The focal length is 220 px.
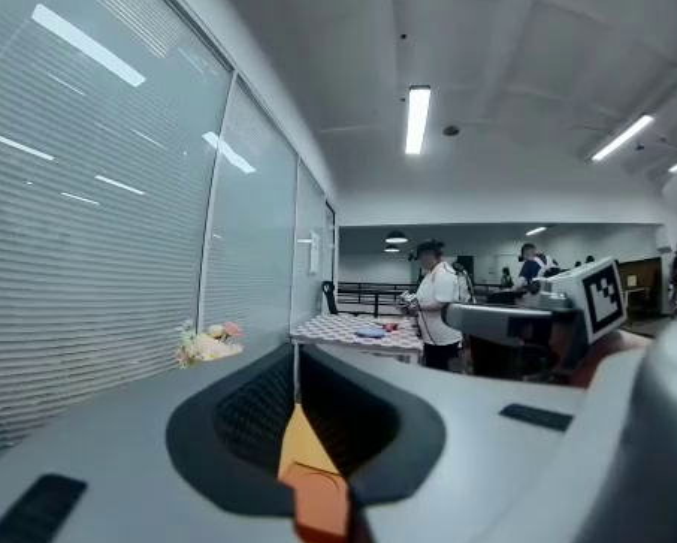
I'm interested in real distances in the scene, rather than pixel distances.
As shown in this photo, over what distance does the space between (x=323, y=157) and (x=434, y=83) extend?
6.204 feet

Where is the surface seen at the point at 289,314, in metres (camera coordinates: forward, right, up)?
(1.889, -0.408, -0.375)

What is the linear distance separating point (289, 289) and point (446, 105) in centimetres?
351.2

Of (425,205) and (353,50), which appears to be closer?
(353,50)

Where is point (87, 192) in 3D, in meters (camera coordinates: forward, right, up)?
(0.357, -0.683, 0.198)

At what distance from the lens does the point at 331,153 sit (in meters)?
3.445

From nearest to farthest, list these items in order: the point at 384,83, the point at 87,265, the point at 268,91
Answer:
the point at 87,265, the point at 268,91, the point at 384,83

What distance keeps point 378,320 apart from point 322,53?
9.575 feet

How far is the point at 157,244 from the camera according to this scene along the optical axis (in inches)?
24.97

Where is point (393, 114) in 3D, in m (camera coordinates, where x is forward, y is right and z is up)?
(2.887, 0.915, 2.261)

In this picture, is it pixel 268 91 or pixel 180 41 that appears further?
pixel 268 91

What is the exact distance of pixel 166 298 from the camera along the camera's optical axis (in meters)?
0.693

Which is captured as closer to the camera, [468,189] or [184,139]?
[184,139]

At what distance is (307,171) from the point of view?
225.3 cm

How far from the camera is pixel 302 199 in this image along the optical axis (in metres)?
2.133

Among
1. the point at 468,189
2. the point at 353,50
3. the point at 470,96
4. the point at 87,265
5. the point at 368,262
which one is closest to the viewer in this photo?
the point at 87,265

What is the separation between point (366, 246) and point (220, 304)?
186.86 inches

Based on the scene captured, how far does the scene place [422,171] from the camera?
3878 millimetres

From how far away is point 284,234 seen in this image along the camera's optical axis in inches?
68.14

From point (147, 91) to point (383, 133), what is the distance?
141.30 inches

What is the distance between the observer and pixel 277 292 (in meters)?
1.639

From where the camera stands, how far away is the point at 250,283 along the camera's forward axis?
1.274 metres

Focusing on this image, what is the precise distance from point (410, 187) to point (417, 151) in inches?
47.83
